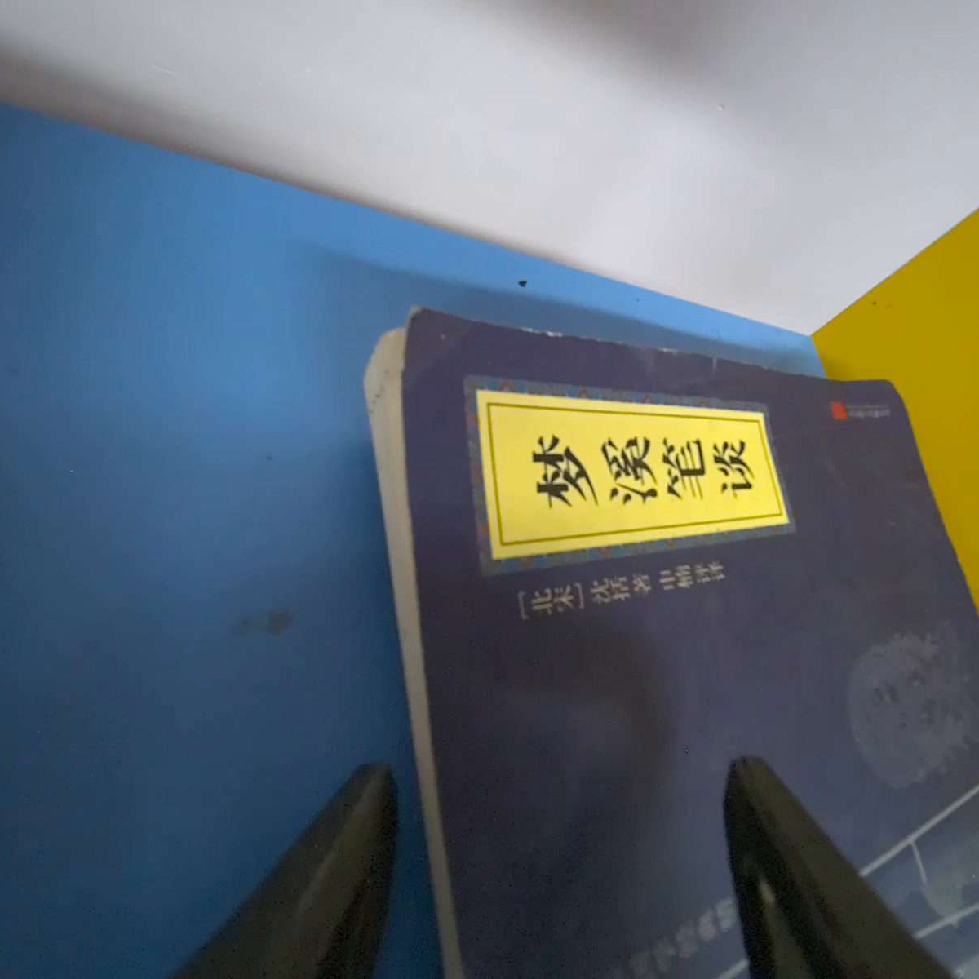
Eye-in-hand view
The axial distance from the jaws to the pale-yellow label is 5 centimeters.
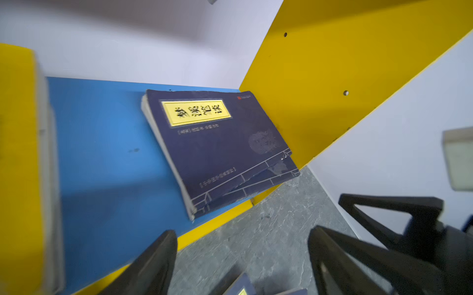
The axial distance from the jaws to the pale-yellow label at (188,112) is 14 centimeters.
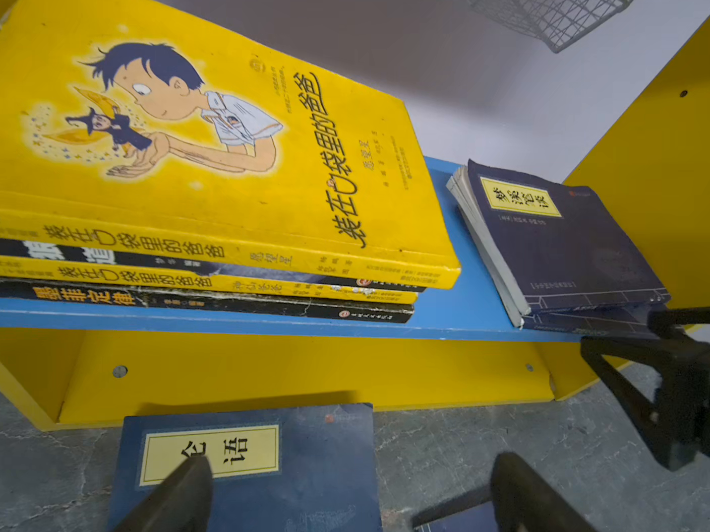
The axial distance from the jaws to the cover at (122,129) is 9 centimeters.
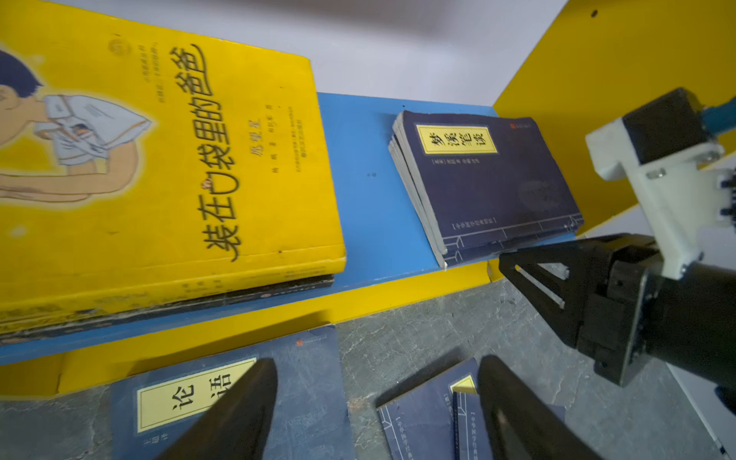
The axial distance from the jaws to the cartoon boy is 7 centimeters.
